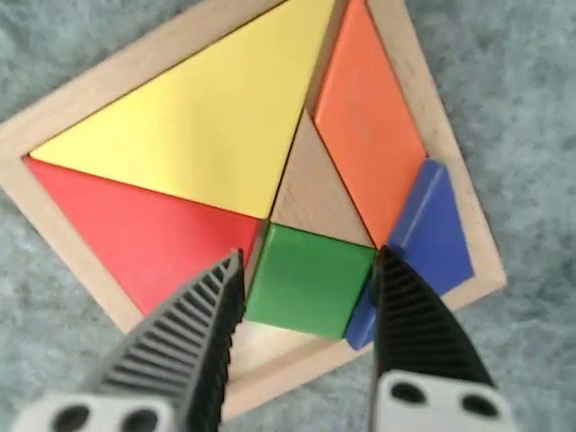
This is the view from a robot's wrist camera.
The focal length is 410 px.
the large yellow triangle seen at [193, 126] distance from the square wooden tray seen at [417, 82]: 59 mm
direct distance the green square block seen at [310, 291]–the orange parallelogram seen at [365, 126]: 51 mm
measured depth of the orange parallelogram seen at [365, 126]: 109 mm
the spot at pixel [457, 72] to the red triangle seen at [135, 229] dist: 99 mm
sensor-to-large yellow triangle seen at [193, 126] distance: 108 mm
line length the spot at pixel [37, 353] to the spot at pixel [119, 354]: 75 mm
